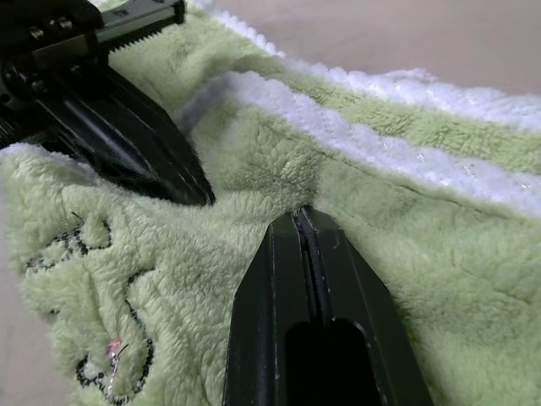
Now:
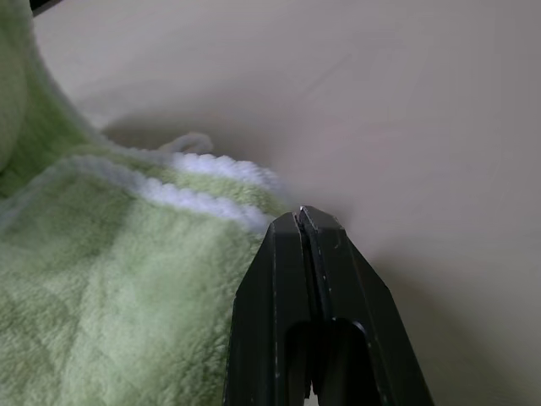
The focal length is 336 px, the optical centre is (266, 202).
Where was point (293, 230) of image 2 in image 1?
on the gripper
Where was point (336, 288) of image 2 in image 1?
on the gripper
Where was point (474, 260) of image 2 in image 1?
out of view
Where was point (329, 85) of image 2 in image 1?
out of view
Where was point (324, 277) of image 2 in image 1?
on the gripper
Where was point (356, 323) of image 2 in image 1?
on the gripper
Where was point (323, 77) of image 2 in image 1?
out of view
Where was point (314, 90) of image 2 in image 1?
out of view
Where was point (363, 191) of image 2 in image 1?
out of view
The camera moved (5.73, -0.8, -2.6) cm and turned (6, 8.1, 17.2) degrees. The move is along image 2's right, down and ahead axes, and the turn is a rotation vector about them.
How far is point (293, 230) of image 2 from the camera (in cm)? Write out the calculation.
Same point in image 1: it moves with the camera, so can't triangulate
Estimated depth ≈ 7.7 cm
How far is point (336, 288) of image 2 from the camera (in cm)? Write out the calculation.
Same point in image 1: it moves with the camera, so can't triangulate
Estimated depth ≈ 6.2 cm
